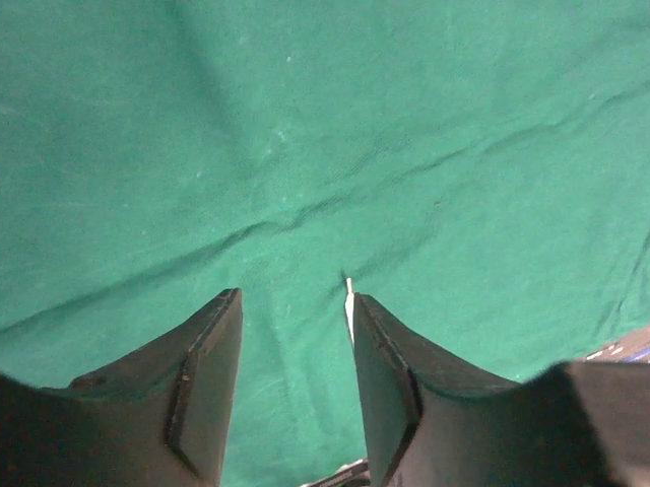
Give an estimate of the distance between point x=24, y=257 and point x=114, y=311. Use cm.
5.1 centimeters.
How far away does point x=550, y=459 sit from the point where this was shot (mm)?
39 millimeters.
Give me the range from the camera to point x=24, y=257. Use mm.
187 millimeters.
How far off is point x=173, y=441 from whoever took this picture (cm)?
7.2 centimeters.
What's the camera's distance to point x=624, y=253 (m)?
0.367 meters.
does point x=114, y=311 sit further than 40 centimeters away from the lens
No.
